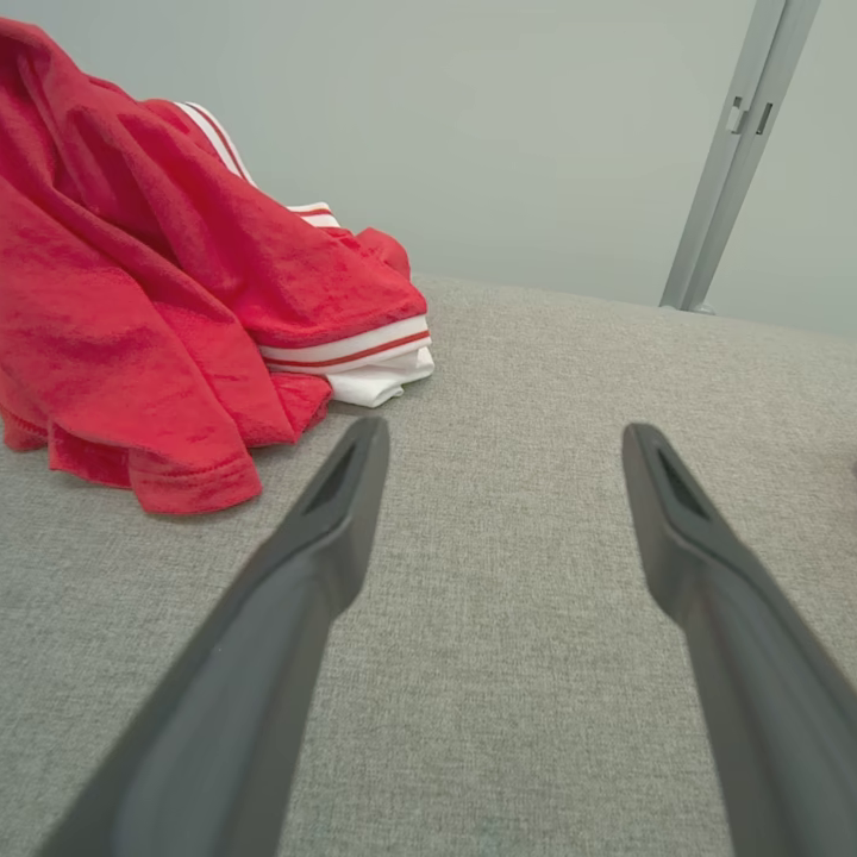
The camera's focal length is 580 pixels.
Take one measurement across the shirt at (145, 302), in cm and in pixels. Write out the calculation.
Physical size ≈ 16.4 cm
Endpoints: (63, 471), (228, 134)
Apparent size = √((228 − 63)² + (471 − 134)²) = 375 px
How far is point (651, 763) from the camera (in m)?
0.18
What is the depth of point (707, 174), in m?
0.68
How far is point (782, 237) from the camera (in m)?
0.73
